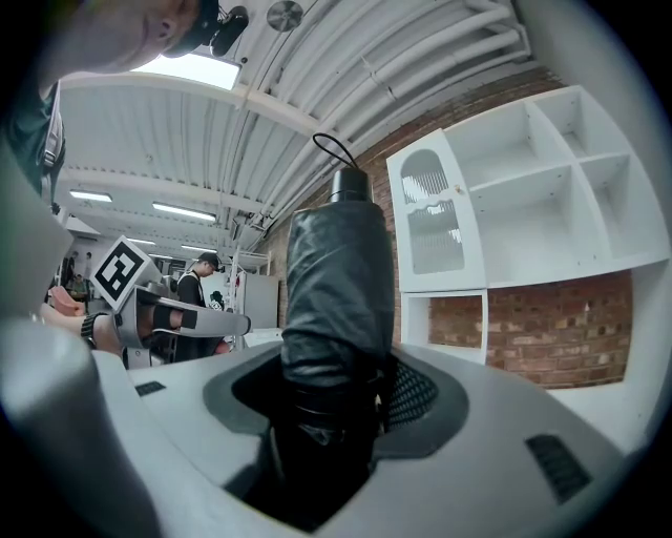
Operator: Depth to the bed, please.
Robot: I'd need a view that shows the bed, and this one doesn't.
